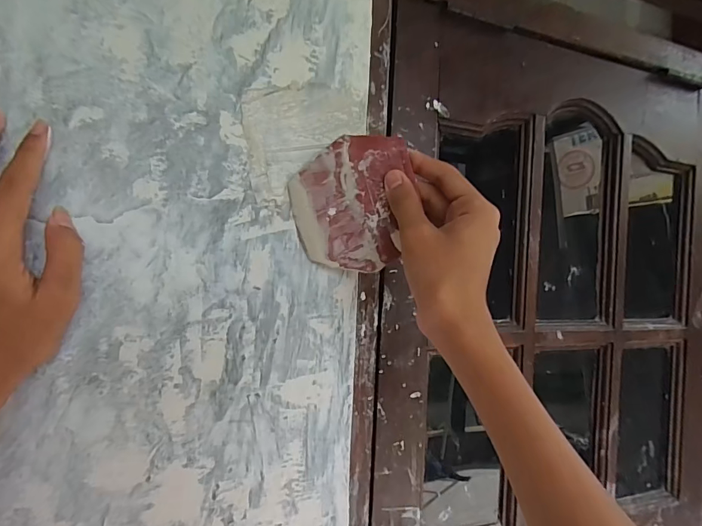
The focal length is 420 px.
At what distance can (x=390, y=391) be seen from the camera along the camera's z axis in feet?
1.294

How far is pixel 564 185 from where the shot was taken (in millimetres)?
479

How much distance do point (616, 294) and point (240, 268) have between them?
0.441 metres

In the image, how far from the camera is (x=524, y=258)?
1.482 ft

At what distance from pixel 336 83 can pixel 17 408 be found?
0.319m

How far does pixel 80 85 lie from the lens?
268 millimetres

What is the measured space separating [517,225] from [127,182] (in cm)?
37.4

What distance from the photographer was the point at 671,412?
548mm

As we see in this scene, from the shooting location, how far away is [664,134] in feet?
1.718

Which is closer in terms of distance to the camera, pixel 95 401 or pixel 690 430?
pixel 95 401

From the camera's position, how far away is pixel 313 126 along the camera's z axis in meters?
0.329

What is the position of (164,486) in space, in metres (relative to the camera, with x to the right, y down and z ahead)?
(-0.133, 0.160, 0.293)

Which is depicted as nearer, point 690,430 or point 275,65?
point 275,65

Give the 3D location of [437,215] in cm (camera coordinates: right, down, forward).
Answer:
(6.3, -3.4, 30.4)

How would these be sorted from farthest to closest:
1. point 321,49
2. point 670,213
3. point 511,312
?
point 670,213 → point 511,312 → point 321,49

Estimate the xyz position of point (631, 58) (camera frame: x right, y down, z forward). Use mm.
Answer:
(328, -240, 493)

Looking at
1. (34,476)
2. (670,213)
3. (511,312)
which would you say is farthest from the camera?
(670,213)

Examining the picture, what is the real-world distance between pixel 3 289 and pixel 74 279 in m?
0.034

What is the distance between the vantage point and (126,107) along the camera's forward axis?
27.9 cm

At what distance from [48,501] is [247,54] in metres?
0.335

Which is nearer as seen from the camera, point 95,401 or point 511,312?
point 95,401

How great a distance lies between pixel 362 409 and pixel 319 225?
0.585 feet

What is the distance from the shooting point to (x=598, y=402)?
50.1 cm
